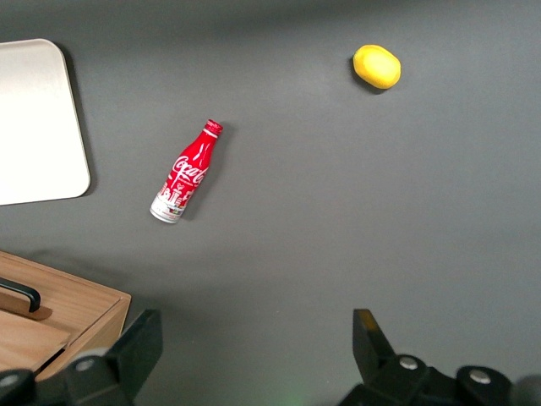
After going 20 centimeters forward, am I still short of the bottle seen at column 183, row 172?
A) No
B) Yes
B
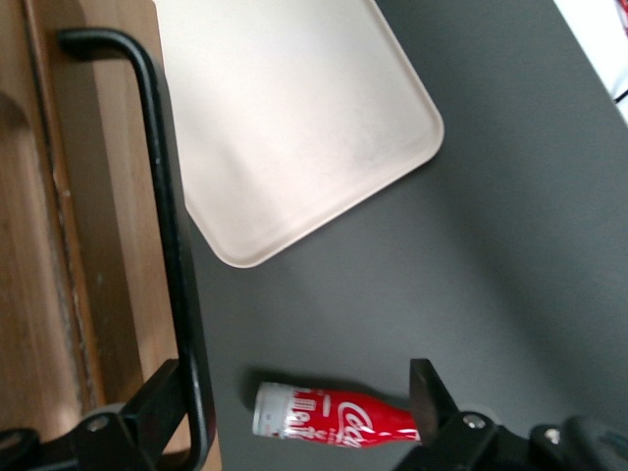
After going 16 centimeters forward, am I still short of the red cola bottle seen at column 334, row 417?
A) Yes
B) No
A
